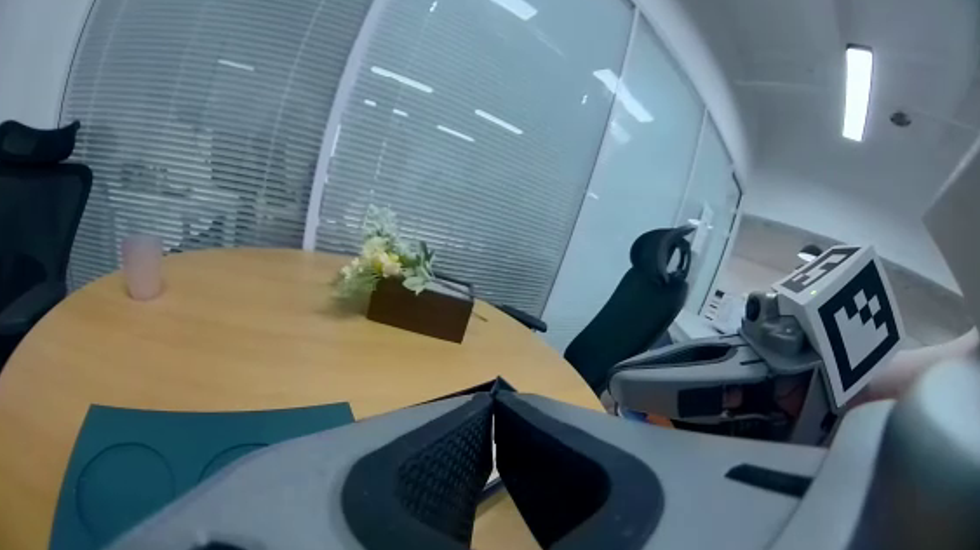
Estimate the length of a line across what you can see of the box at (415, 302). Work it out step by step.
Real size ≈ 18.9 cm
Edge pixels: (374, 292), (468, 315)
Apparent size = √((468 − 374)² + (315 − 292)²) = 97 px
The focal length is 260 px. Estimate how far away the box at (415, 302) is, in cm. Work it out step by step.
Distance = focal length × real size ÷ apparent size = 260 × 18.9 ÷ 97 = 50.7 cm
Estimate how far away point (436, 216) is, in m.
0.93
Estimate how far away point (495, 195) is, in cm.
100.3
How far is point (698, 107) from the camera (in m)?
1.50
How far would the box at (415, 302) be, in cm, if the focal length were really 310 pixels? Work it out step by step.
Distance = focal length × real size ÷ apparent size = 310 × 18.9 ÷ 97 = 60.4 cm
